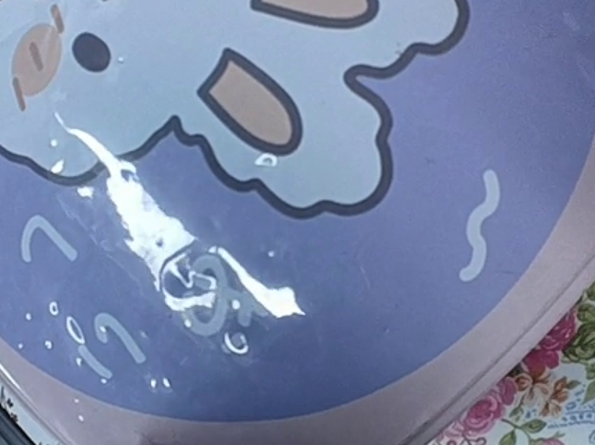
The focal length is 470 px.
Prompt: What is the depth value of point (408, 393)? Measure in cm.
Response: 7.6

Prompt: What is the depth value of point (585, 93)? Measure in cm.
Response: 6.3

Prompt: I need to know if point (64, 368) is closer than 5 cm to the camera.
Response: no

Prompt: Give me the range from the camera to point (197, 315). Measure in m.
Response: 0.082

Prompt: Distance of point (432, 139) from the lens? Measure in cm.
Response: 7.1

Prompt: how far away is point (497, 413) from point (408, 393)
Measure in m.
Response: 0.077

